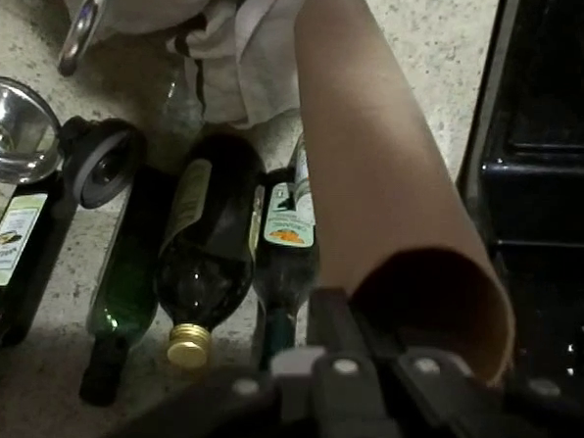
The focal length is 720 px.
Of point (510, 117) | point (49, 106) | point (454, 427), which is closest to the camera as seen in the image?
point (454, 427)

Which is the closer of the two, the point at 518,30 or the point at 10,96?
the point at 518,30

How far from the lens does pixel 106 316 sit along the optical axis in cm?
62.2

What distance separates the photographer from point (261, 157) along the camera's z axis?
743 millimetres

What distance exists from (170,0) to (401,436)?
52.0 centimetres

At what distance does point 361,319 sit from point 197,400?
0.048 meters

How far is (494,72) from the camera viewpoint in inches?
25.29

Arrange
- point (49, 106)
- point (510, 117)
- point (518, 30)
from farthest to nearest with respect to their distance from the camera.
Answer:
point (49, 106), point (510, 117), point (518, 30)

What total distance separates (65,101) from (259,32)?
23.0 centimetres

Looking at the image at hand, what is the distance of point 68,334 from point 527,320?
41.1 cm

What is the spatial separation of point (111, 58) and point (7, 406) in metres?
0.337

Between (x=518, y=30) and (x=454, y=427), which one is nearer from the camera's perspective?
(x=454, y=427)

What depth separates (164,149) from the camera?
2.441 ft

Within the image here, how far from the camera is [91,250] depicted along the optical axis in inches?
29.83

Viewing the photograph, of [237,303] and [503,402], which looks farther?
[237,303]

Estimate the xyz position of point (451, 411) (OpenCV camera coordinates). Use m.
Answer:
(0.024, 0.029, 0.112)

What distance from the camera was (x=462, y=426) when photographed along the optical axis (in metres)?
0.105

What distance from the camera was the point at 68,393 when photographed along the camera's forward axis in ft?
2.066

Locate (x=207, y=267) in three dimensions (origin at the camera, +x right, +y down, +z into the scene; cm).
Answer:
(-7.4, 4.2, 61.9)

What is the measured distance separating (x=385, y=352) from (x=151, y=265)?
54.7 centimetres

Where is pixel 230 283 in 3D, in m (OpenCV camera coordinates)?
(-0.055, 0.057, 0.630)

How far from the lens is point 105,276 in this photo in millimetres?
656

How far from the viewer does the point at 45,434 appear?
1.971ft
